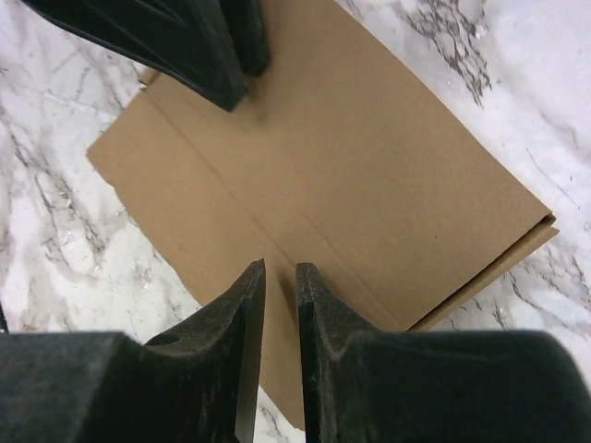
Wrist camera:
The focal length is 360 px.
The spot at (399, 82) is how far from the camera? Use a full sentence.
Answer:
The range from the camera to the spot at (399, 82) is 15.1 centimeters.
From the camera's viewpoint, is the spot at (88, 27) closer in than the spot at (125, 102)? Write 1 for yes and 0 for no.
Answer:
1
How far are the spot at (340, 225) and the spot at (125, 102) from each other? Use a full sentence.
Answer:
The estimated distance from the spot at (125, 102) to the spot at (340, 225) is 18.9 centimeters.
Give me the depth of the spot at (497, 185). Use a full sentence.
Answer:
The distance between the lens and the spot at (497, 185) is 13.9 centimeters.
